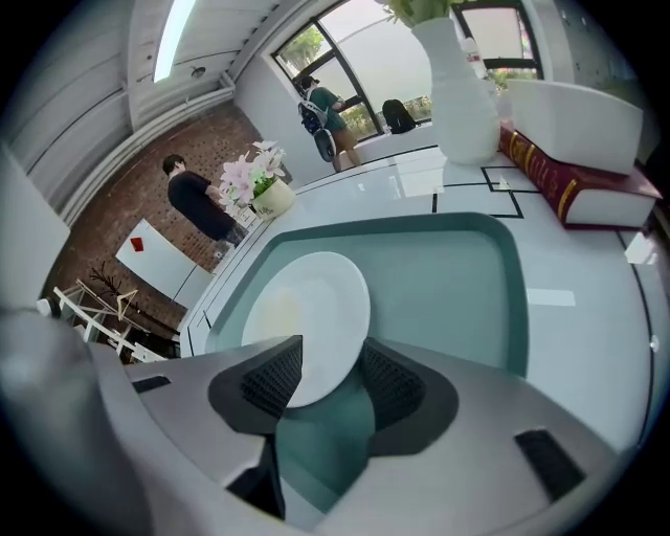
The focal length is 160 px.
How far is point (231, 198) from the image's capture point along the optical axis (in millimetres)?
338

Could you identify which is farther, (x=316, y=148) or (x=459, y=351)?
(x=316, y=148)

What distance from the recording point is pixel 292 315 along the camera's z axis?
0.15 meters

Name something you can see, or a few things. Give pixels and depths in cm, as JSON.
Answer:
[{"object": "placemat", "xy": [440, 282], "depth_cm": 11.0}, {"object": "plate", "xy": [325, 304], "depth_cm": 13.8}]

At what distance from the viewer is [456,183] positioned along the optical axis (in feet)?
0.53

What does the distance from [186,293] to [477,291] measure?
2.45 metres

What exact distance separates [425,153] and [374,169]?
110 mm

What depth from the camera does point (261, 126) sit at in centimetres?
233.9

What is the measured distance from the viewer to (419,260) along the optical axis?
131 mm

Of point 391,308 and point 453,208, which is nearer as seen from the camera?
point 391,308

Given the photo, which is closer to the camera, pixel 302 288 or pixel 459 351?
pixel 459 351

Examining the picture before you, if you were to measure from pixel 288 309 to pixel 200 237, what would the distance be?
113.38 inches

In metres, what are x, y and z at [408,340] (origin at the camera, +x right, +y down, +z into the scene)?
(0.052, 0.053, 0.098)

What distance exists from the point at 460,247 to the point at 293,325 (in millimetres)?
166

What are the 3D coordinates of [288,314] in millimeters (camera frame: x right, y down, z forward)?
(-45, 49, 151)

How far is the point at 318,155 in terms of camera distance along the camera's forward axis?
8.381 ft

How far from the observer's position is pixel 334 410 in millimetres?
96

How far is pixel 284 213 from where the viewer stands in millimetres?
426
